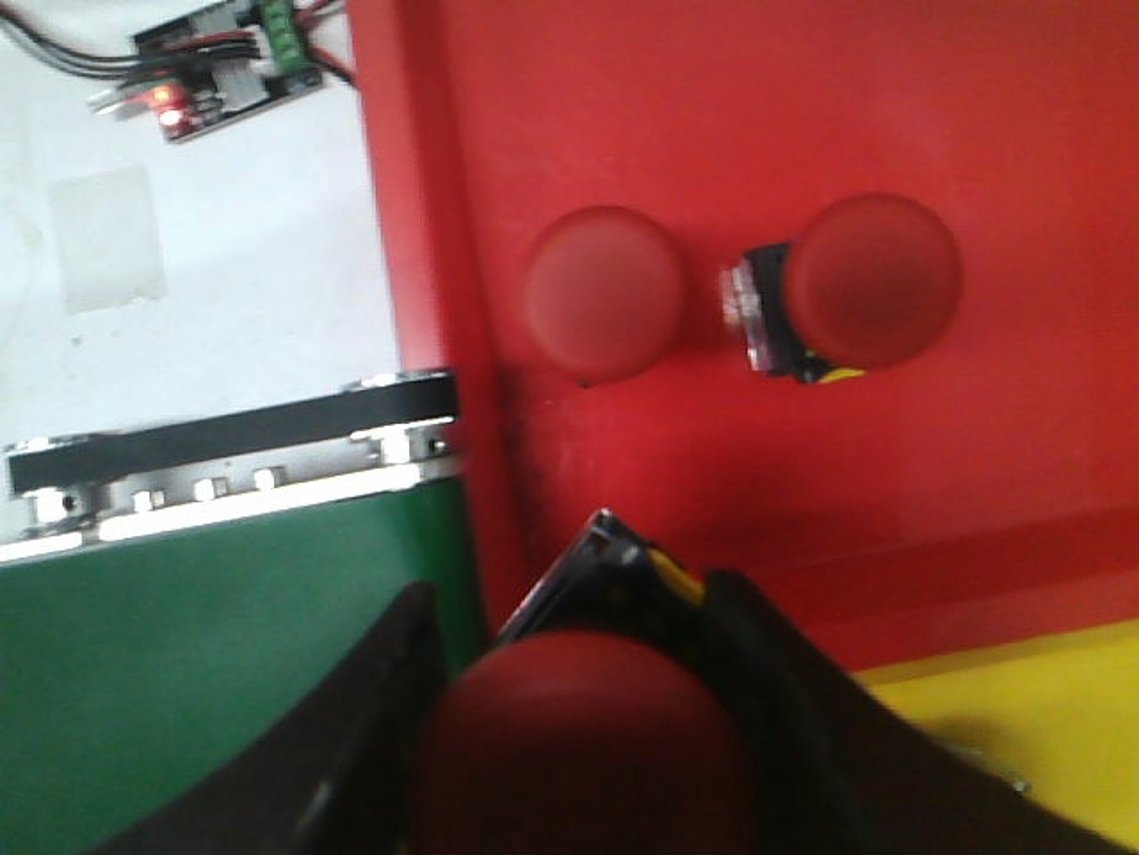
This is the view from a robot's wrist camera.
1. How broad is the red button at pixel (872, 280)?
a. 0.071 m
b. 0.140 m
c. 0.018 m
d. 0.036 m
d
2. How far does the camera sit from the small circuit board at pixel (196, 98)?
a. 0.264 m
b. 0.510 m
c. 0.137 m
a
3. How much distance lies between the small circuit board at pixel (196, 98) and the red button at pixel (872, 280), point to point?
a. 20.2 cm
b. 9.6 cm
a
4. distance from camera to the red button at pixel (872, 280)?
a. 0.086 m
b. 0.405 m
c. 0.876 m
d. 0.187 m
d
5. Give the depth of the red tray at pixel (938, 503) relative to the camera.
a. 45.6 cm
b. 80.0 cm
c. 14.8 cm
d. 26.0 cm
d
